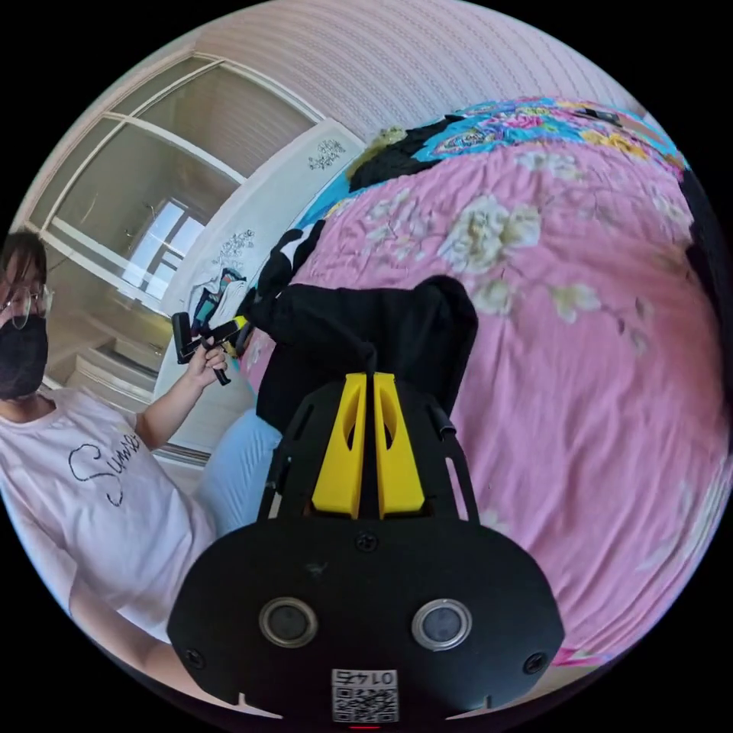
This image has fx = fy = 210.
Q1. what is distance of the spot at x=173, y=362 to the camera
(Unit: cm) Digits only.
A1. 106.7

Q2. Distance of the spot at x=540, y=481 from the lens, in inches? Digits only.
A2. 5.0

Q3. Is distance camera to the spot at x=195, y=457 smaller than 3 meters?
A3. Yep.

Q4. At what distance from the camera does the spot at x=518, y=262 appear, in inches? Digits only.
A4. 8.1

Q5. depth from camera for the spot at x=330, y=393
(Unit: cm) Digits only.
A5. 10.3

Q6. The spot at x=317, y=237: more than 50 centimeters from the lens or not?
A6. Yep.

